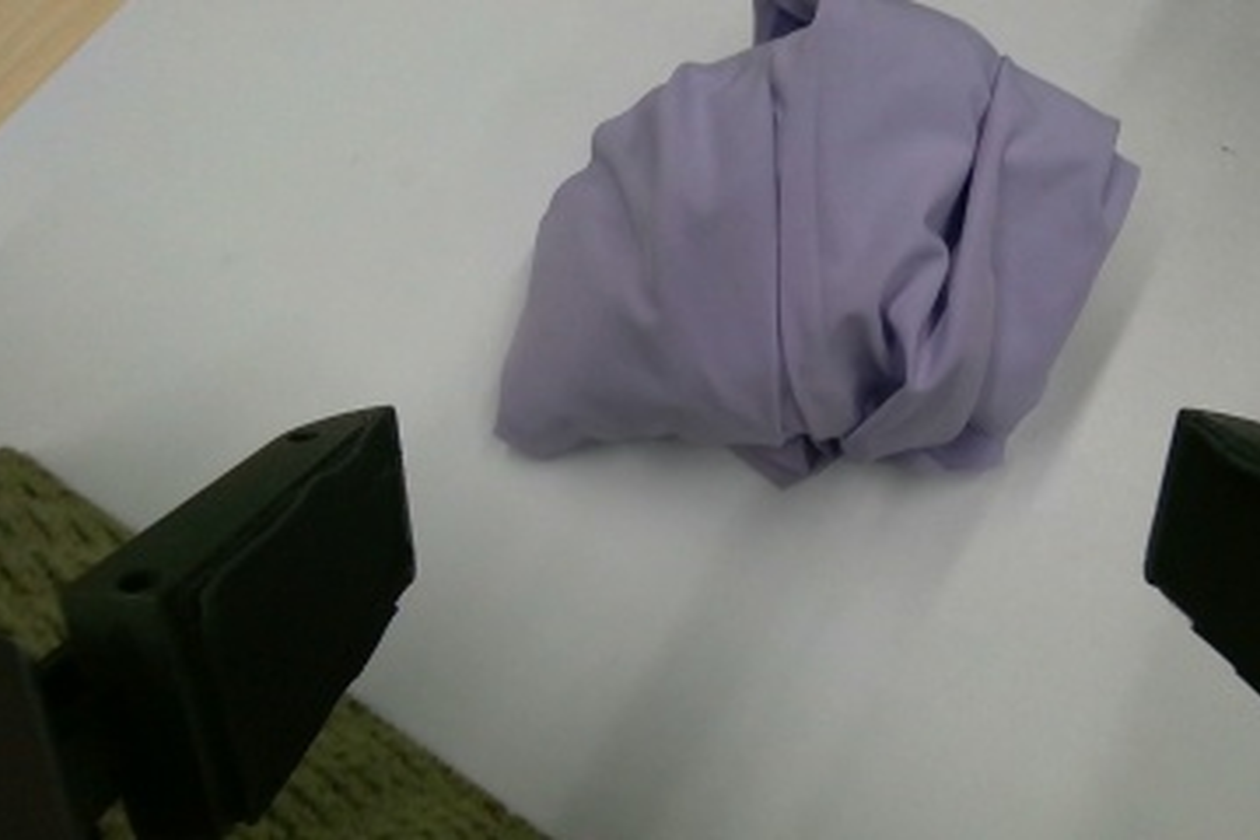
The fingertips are 10.5 cm off the tabletop.
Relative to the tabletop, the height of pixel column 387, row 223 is 0.0 cm.
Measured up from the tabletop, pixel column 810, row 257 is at 7.1 cm.
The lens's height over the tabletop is 21.6 cm.
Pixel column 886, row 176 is 7.4 cm above the tabletop.
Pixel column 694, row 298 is 6.2 cm above the tabletop.
